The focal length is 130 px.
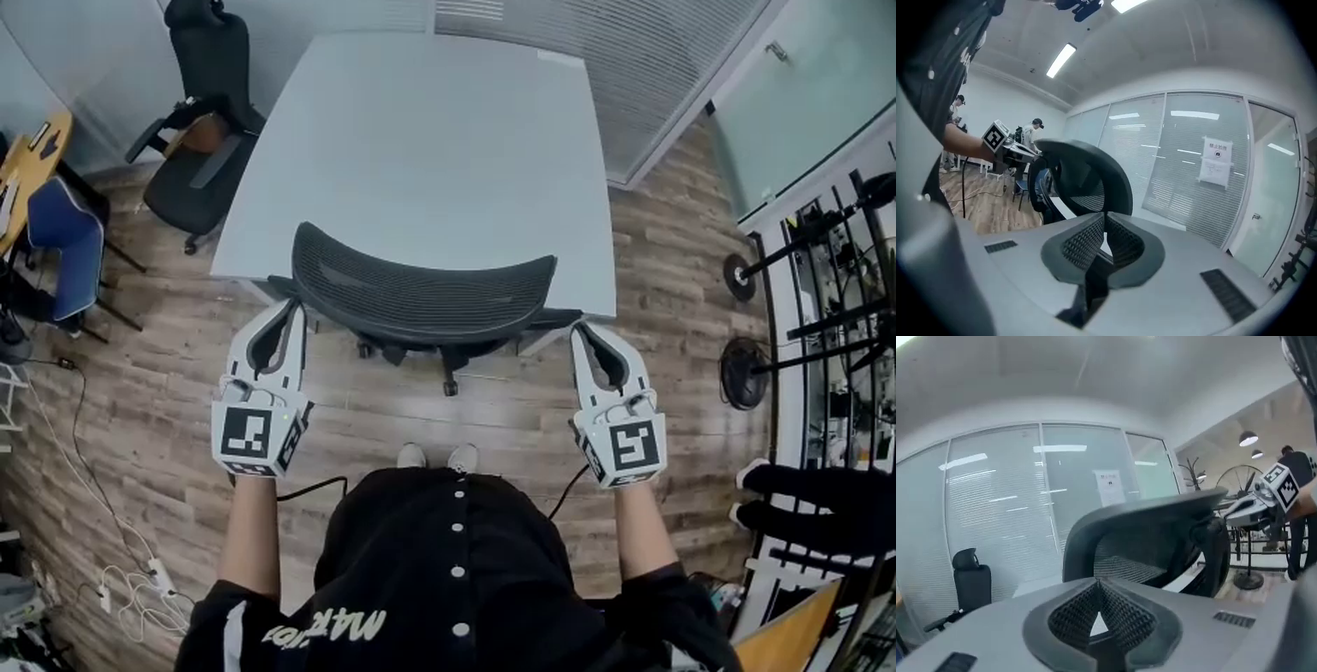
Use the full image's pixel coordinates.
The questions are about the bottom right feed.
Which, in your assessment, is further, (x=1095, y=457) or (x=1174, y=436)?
(x=1174, y=436)

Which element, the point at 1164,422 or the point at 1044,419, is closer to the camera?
the point at 1044,419

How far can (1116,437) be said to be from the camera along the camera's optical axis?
1.661 metres

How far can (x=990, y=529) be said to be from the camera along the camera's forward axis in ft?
2.815

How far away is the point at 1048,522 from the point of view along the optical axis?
1.099 m

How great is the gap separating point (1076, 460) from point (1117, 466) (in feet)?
1.717

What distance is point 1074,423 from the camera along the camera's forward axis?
1.404 m

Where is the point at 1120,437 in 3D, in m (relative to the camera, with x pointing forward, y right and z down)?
(1.688, 0.187, -0.909)

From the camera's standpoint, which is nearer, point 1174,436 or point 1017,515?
point 1017,515

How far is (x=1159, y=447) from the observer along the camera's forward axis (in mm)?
2047

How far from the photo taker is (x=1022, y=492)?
3.436ft

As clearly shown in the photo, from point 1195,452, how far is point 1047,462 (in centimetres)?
243.8

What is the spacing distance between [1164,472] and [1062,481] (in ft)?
5.129

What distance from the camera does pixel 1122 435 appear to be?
1.720 metres

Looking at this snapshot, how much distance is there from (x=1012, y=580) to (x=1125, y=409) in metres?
2.672

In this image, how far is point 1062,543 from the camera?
111.5 cm

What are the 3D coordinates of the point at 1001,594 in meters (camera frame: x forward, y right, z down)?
(0.763, -0.917, 0.785)
